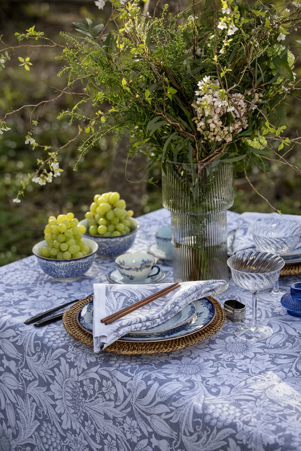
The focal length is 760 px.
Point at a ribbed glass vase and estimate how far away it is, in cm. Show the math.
Position in the image: (198, 217)
Opposite edges: (195, 163), (202, 279)
Span in the image = sqrt((202 - 195)**2 + (279 - 163)**2) = 116 px
True span ~ 25.8 cm
Depth = focal length * true span / span in the image = 760 * 25.8 / 116 = 169.0 cm
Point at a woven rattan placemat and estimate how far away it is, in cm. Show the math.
Position in the image: (141, 346)
Opposite edges: (65, 329), (217, 331)
Span in the image = sqrt((217 - 65)**2 + (331 - 329)**2) = 152 px
True span ~ 29.5 cm
Depth = focal length * true span / span in the image = 760 * 29.5 / 152 = 147.5 cm
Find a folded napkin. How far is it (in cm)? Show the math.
Position in the image: (146, 312)
Opposite edges: (93, 320), (225, 281)
Span in the image = sqrt((225 - 93)**2 + (320 - 281)**2) = 138 px
True span ~ 28.0 cm
Depth = focal length * true span / span in the image = 760 * 28.0 / 138 = 154.2 cm
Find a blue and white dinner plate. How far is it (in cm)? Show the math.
Position in the image: (159, 335)
Opposite edges: (80, 326), (212, 319)
Span in the image = sqrt((212 - 80)**2 + (326 - 319)**2) = 132 px
True span ~ 26.5 cm
Depth = focal length * true span / span in the image = 760 * 26.5 / 132 = 152.6 cm
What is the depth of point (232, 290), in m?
1.734
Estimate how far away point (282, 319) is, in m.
1.590
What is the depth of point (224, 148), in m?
1.600
